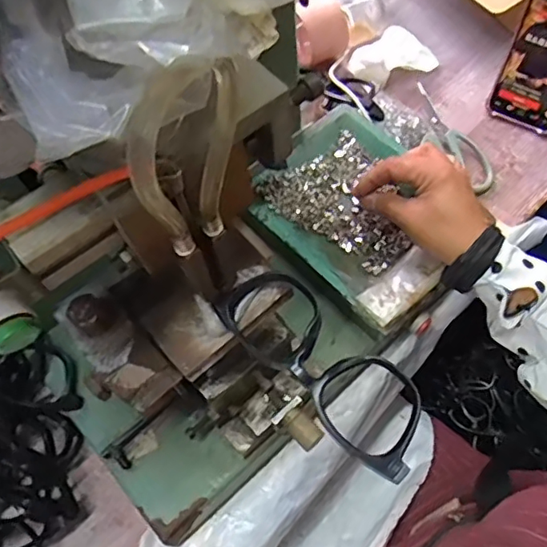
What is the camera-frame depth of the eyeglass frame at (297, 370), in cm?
29.7
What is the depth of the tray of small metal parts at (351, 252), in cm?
49.6
